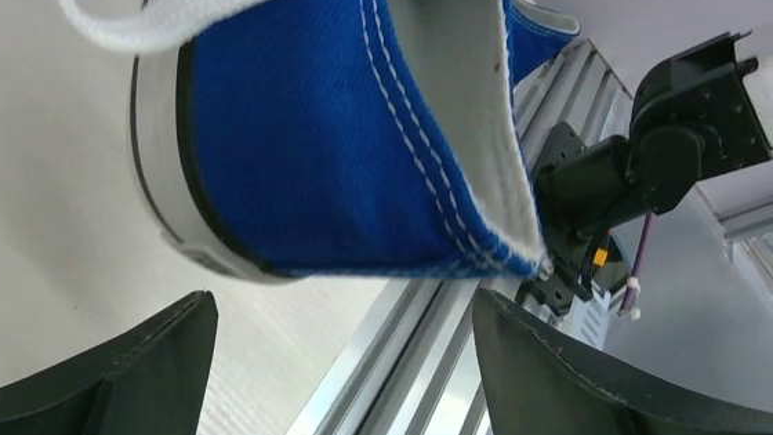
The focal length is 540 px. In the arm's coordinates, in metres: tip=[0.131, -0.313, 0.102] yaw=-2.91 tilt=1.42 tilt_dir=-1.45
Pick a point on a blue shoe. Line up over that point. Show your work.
Blue shoe: at (329, 68)
Where the gripper would land: (208, 374)
Gap right in the image ≈ -0.048 m, after correcting for the viewing angle (in raw pixels, the point is right of the landing spot)
Gap up in the image ≈ 0.007 m
Image right, in the arm's axes = (cos(yaw), sin(yaw)) = (cos(-2.91), sin(-2.91)) = (-0.973, -0.230)
Image up, in the arm's axes = (-sin(yaw), cos(yaw)) = (0.230, -0.973)
Move = gap right × image right + gap up × image up = -0.048 × (-0.973, -0.230) + 0.007 × (0.230, -0.973) = (0.048, 0.004) m
Target = tip + move = (0.131, -0.313) + (0.048, 0.004) = (0.179, -0.309) m
Length of the move = √(0.048² + 0.004²) = 0.048 m
Lined up before moving (within 0.02 m)? 0.048 ≥ 0.02, so no
